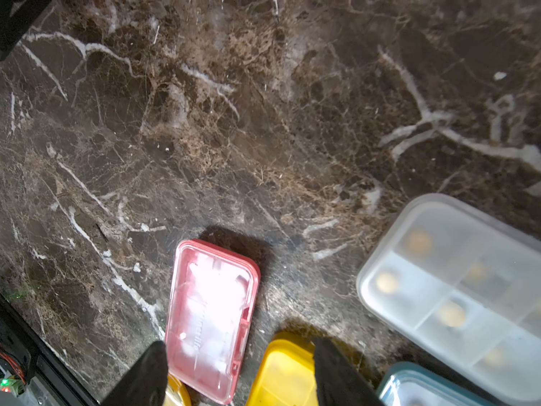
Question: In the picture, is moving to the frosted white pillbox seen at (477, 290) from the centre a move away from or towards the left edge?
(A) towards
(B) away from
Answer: B

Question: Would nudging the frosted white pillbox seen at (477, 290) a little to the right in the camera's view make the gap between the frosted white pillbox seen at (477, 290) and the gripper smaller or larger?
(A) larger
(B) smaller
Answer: A

